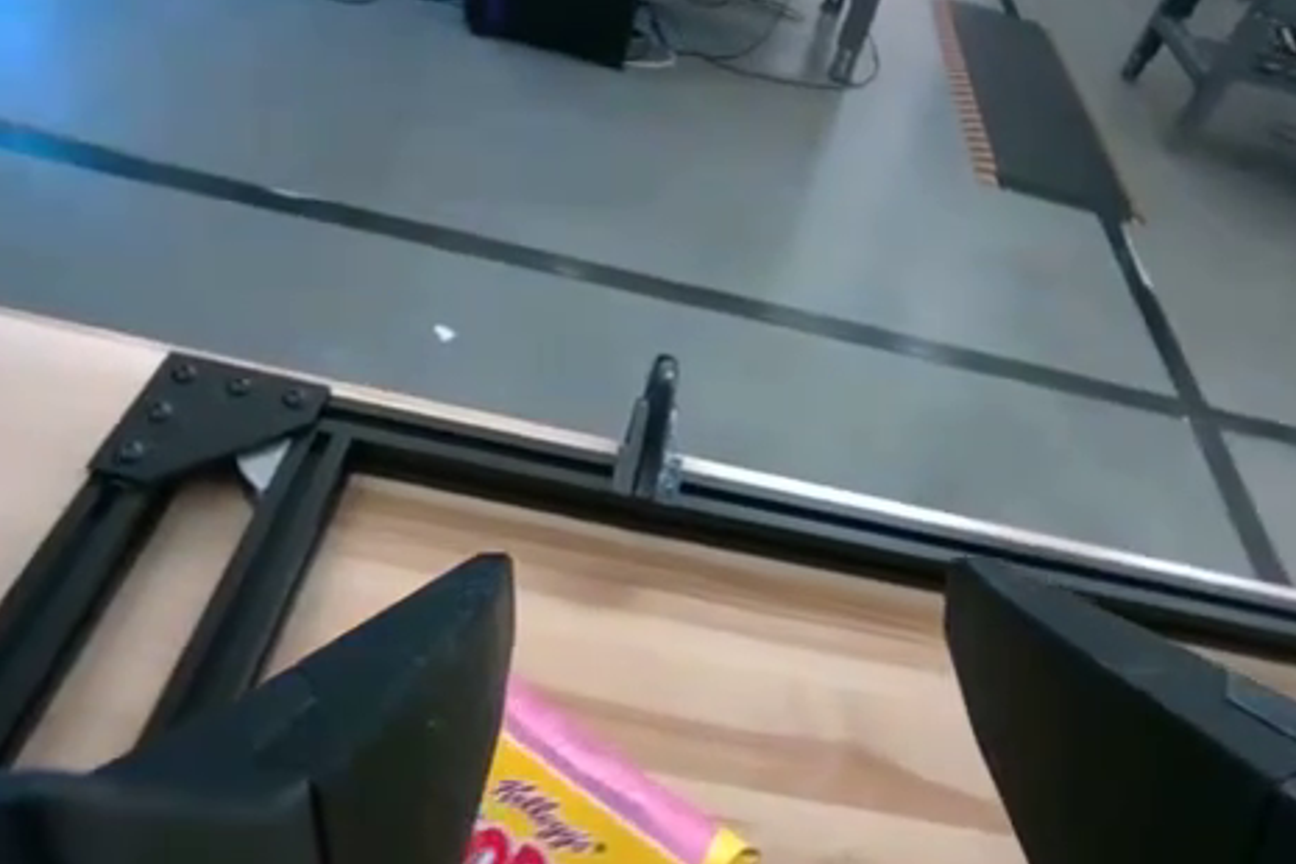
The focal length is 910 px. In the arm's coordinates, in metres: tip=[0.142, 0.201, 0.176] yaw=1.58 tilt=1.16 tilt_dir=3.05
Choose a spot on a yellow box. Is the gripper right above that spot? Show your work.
Yellow box: at (603, 862)
Where the gripper would land: (624, 840)
Error right in the picture: about -0.003 m
Error up in the picture: about -0.003 m
Picture right, in the arm's axes = (cos(yaw), sin(yaw)) = (cos(1.58), sin(1.58)) = (-0.009, 1.000)
Picture up, in the arm's axes = (-sin(yaw), cos(yaw)) = (-1.000, -0.009)
Move = error right * picture right + error up * picture up = -0.003 * (-0.009, 1.000) + (-0.003) * (-1.000, -0.009) = (0.003, -0.003) m
Goal = tip + move = (0.142, 0.201) + (0.003, -0.003) = (0.145, 0.198) m
Length of the move = sqrt(0.003^2 + (-0.003)^2) = 0.004 m
Lined up (within 0.02 m)? 0.004 < 0.02, so yes
